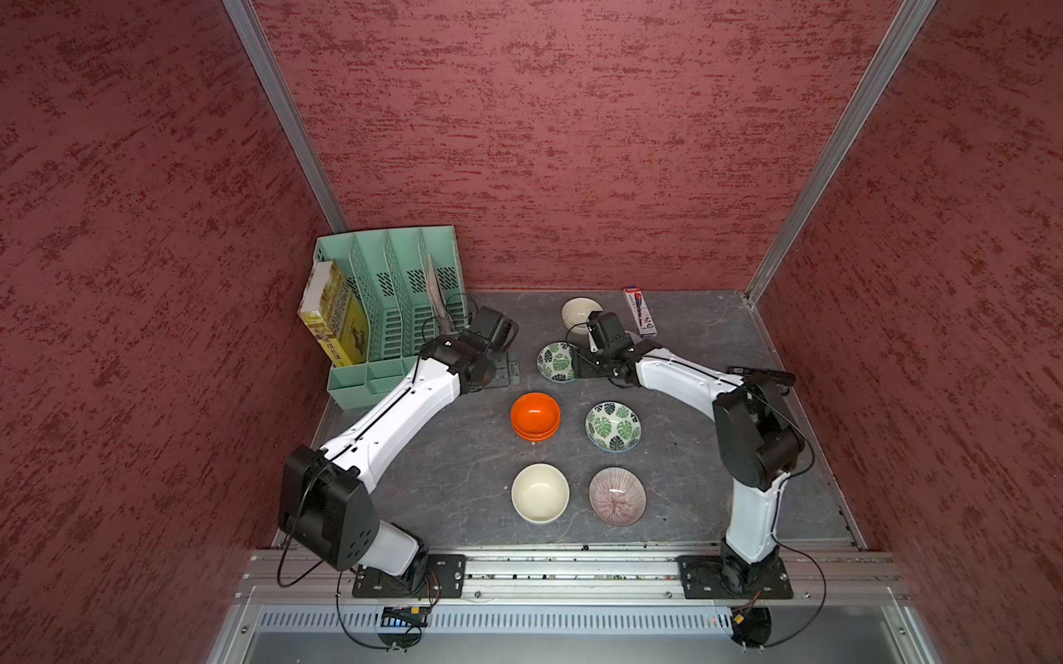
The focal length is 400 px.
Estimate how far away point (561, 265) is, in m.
1.20
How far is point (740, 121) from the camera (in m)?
0.87
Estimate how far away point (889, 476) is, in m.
0.78
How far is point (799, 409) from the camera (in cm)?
104.1
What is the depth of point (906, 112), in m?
0.75
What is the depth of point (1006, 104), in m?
0.59
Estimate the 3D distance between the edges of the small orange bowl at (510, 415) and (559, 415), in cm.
11.2
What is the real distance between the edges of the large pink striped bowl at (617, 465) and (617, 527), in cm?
11.8
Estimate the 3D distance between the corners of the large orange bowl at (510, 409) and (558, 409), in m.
0.11
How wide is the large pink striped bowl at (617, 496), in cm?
11.6
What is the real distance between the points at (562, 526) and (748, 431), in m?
0.46
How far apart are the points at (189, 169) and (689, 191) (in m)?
1.00
